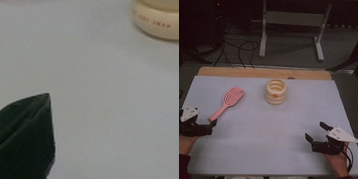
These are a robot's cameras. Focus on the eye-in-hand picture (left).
Query: Tell me the distance between the camera and the surface at (15, 131).
A. 0.08 m B. 0.17 m C. 0.04 m
Result: A. 0.08 m
Query: How far does the surface at (156, 178) lie from the point of view of this shot?
A. 0.18 m B. 0.36 m
Result: A. 0.18 m
Query: Is the surface at (12, 173) further back in the scene than the surface at (61, 79)?
A. Yes B. No
Result: B. No
Query: Can you tell if the surface at (95, 79) is closer to the camera than the surface at (13, 41)?
A. No B. Yes
Result: B. Yes
Query: How far apart are the surface at (95, 79) and the surface at (61, 79) in real space, point to point?
A. 0.05 m B. 0.03 m
Result: B. 0.03 m
